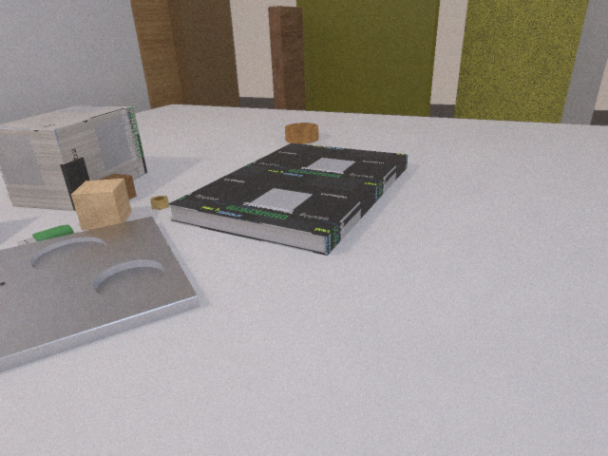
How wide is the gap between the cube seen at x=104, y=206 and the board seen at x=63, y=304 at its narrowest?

About 1.0cm

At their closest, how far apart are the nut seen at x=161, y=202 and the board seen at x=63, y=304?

About 3.3cm

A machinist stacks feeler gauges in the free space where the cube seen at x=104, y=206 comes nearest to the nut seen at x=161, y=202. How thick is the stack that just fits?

About 1.9cm

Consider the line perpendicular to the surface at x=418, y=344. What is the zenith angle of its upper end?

About 0 degrees

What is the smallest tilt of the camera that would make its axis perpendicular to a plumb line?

About 26 degrees

